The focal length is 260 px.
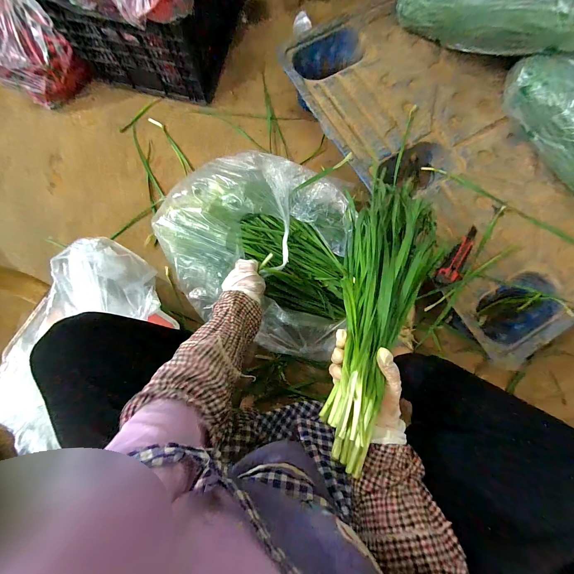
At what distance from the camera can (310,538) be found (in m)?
0.239

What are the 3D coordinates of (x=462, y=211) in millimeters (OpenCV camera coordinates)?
(424, -183, 635)

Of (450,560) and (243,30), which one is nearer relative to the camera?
(450,560)

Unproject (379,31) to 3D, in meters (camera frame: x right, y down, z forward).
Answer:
(0.255, -0.703, 0.726)

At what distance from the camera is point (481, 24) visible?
572 mm

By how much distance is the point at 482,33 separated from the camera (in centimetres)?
58.0

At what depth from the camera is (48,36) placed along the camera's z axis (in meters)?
0.707

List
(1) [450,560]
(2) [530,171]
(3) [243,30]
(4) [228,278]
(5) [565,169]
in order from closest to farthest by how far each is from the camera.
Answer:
(1) [450,560], (4) [228,278], (5) [565,169], (2) [530,171], (3) [243,30]

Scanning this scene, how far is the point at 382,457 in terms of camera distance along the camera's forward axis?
0.316 m

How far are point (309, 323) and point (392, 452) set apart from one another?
11.78 inches

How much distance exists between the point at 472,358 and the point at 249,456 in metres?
0.623

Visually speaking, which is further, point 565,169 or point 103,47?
point 103,47

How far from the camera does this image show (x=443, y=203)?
2.102 ft

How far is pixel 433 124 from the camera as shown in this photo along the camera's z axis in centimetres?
68.0

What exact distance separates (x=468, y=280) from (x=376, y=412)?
43.0cm

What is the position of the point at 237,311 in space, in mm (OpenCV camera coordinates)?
(-80, 40, 432)

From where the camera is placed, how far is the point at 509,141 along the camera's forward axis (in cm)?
67.3

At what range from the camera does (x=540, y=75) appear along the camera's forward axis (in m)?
0.551

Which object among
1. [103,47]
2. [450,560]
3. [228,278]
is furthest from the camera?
[103,47]

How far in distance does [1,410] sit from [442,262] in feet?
3.028

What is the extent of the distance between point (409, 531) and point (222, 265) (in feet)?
1.528

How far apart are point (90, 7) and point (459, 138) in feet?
3.152
